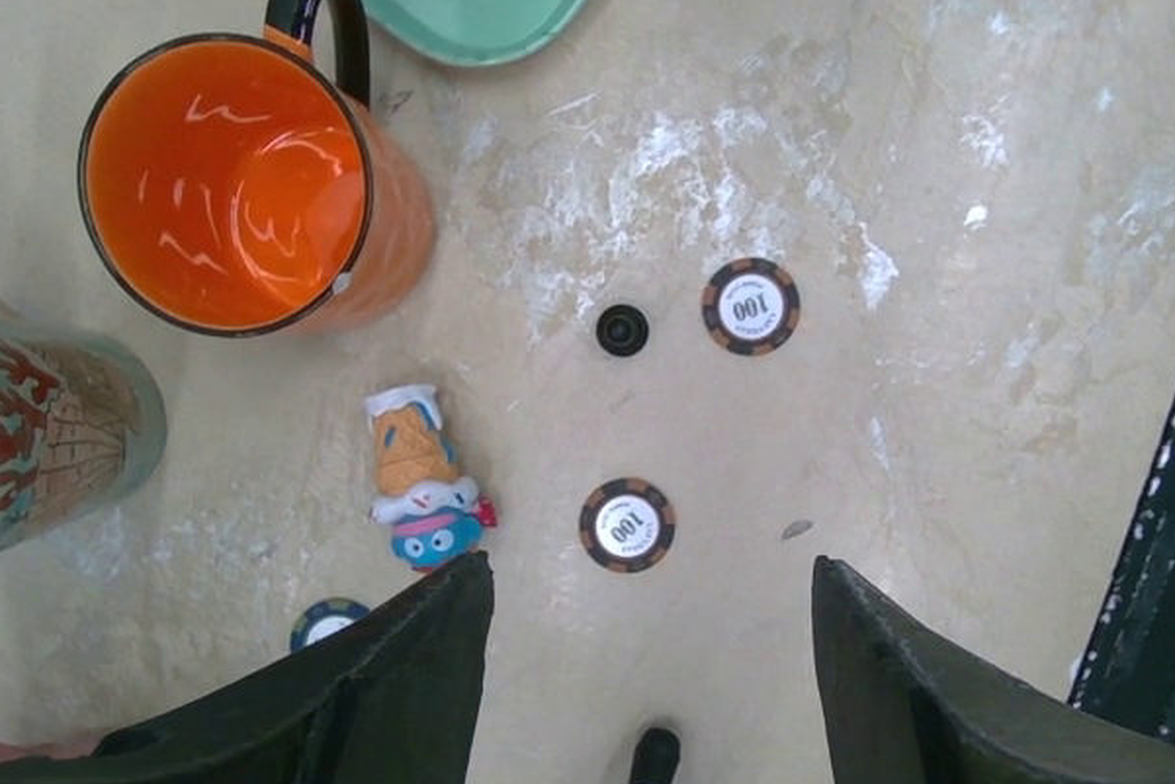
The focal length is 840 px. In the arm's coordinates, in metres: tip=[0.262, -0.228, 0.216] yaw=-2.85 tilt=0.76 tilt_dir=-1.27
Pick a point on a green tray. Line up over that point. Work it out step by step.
Green tray: pixel (478, 10)
Spot straight below the gripper: (672, 457)
Error right in the picture ≈ -0.077 m
Error up in the picture ≈ 0.175 m
Picture right, in the arm's axes = (cos(yaw), sin(yaw)) = (cos(-2.85), sin(-2.85)) = (-0.958, -0.287)
Picture up, in the arm's axes = (-sin(yaw), cos(yaw)) = (0.287, -0.958)
Move = error right × picture right + error up × picture up = -0.077 × (-0.958, -0.287) + 0.175 × (0.287, -0.958) = (0.124, -0.146) m
Goal = tip + move = (0.262, -0.228) + (0.124, -0.146) = (0.386, -0.374) m
Length of the move = √(0.124² + (-0.146)²) = 0.192 m
Lined up already (within 0.02 m)? 0.192 ≥ 0.02, so no
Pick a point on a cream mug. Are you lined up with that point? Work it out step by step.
Cream mug: pixel (6, 405)
Spot straight below the gripper: (672, 457)
Error right in the picture ≈ -0.201 m
Error up in the picture ≈ 0.023 m
Picture right, in the arm's axes = (cos(yaw), sin(yaw)) = (cos(-2.85), sin(-2.85)) = (-0.958, -0.287)
Picture up, in the arm's axes = (-sin(yaw), cos(yaw)) = (0.287, -0.958)
Move = error right × picture right + error up × picture up = -0.201 × (-0.958, -0.287) + 0.023 × (0.287, -0.958) = (0.199, 0.036) m
Goal = tip + move = (0.262, -0.228) + (0.199, 0.036) = (0.461, -0.192) m
Length of the move = √(0.199² + 0.036²) = 0.202 m
Lined up (within 0.02 m)? 0.202 ≥ 0.02, so no
